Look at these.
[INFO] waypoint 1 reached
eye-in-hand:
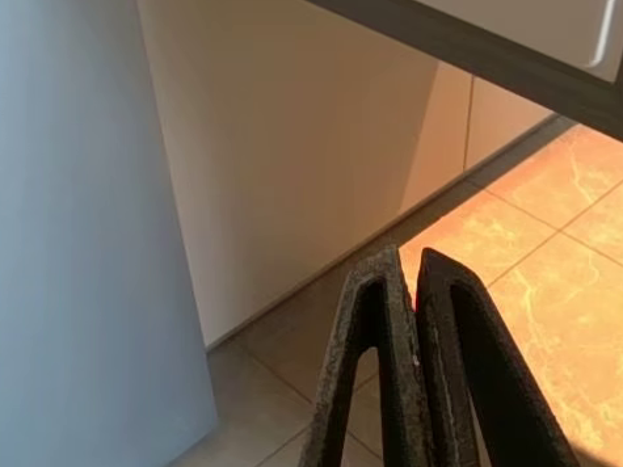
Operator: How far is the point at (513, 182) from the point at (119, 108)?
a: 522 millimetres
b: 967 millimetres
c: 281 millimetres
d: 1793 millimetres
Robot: b: 967 millimetres
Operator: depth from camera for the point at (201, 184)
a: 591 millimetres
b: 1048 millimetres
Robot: b: 1048 millimetres
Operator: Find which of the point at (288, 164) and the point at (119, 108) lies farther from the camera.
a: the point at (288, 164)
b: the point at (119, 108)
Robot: a: the point at (288, 164)
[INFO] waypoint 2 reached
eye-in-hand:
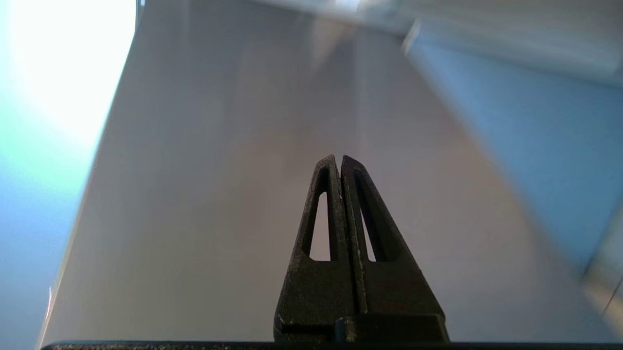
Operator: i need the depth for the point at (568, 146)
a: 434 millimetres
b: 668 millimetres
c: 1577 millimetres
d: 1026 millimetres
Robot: b: 668 millimetres
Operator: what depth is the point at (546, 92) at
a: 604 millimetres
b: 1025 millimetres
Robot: a: 604 millimetres
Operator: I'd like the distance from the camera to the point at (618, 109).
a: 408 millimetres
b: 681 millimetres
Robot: b: 681 millimetres
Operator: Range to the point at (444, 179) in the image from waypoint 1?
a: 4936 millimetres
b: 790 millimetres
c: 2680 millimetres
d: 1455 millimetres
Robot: d: 1455 millimetres
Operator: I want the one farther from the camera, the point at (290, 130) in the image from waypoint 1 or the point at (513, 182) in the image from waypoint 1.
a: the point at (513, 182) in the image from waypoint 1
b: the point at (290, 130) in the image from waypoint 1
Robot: a: the point at (513, 182) in the image from waypoint 1
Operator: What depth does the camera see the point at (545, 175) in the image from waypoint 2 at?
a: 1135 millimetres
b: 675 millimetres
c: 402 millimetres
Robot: b: 675 millimetres
